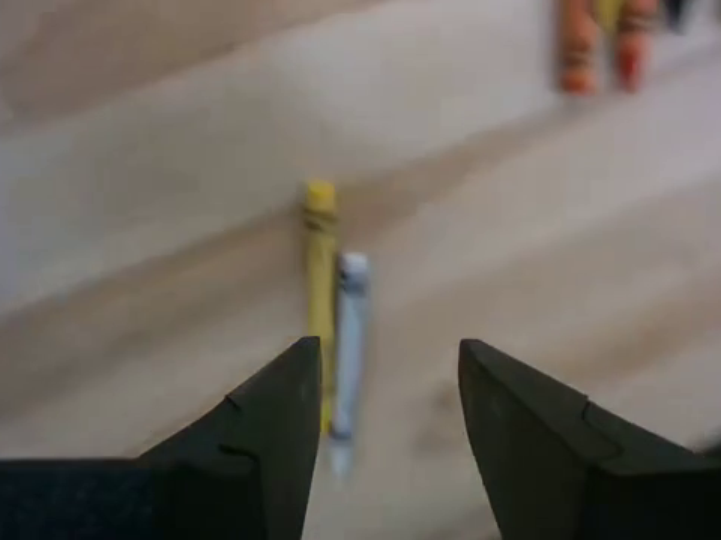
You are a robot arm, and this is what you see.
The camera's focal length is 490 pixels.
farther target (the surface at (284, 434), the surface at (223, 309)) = the surface at (223, 309)
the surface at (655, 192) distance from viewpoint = 18 centimetres
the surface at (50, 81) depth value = 12 centimetres
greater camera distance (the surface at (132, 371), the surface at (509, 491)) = the surface at (132, 371)
